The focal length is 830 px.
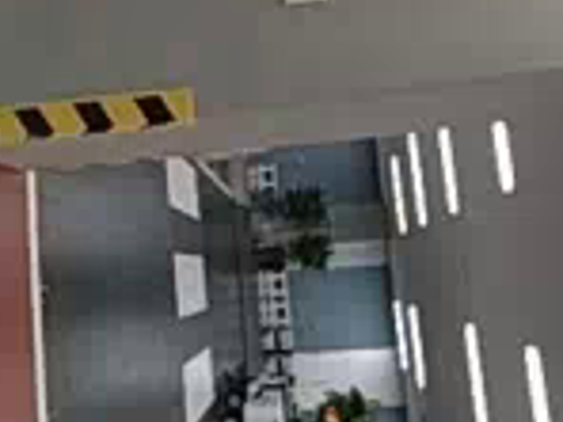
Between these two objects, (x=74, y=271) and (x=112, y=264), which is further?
(x=112, y=264)

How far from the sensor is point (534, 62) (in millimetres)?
2379

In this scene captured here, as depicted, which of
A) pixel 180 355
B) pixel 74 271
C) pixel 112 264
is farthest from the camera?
pixel 180 355

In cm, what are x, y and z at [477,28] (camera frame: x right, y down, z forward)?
(53.4, -51.3, 238.9)

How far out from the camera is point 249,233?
928.3 centimetres

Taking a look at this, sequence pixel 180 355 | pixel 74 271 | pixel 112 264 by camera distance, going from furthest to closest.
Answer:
pixel 180 355 → pixel 112 264 → pixel 74 271

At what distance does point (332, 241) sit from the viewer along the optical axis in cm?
921.4

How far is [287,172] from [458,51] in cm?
690.2

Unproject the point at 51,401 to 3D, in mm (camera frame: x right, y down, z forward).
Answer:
(-929, 768, 3298)

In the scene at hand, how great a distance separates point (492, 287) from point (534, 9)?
160.55 inches

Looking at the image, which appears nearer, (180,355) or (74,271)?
(74,271)

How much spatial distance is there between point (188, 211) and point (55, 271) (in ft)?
12.01

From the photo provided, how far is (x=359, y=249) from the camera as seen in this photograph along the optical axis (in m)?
9.16

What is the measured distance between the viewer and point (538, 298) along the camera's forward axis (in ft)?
17.94

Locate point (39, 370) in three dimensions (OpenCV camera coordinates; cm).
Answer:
(-94.4, 62.7, 318.1)

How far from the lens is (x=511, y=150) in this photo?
18.557 feet

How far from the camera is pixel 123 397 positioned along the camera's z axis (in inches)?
176.69

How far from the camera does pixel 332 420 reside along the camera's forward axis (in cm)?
848.8

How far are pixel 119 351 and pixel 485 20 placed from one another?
9.461 feet

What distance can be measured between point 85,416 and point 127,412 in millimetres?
875

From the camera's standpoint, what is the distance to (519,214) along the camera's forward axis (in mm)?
5615

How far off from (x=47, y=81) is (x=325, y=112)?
84.4 cm

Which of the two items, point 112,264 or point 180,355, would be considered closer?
point 112,264
